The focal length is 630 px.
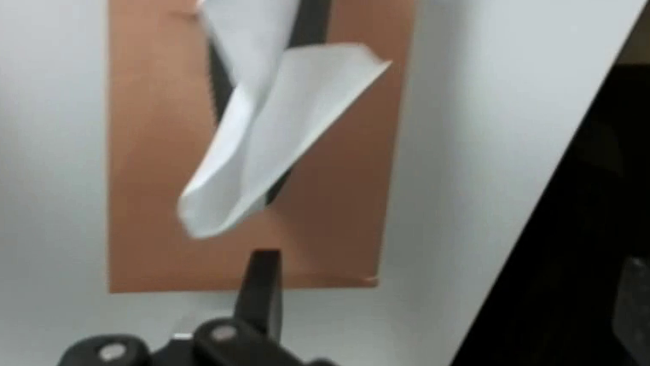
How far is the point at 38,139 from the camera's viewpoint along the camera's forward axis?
34.8cm

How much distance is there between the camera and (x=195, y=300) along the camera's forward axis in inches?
15.68

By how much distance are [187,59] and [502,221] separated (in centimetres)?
27.2

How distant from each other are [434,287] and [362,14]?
24.5cm

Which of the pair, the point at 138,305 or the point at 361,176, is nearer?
the point at 361,176

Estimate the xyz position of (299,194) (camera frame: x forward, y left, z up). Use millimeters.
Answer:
(258, 10, -5)

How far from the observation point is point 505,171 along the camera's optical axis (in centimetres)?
41.7

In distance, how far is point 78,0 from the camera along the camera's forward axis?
331mm

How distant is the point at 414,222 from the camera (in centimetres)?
41.5

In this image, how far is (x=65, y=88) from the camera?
1.125 feet

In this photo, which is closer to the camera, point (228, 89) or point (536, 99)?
point (228, 89)

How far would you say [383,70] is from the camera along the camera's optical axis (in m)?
0.248

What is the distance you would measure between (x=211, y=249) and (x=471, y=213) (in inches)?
8.65

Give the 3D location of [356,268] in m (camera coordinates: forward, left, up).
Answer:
(0.276, -0.014, -0.038)

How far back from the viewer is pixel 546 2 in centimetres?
38.6

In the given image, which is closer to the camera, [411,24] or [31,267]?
[411,24]

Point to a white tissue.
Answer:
(250, 24)

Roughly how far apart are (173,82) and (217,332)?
0.141m
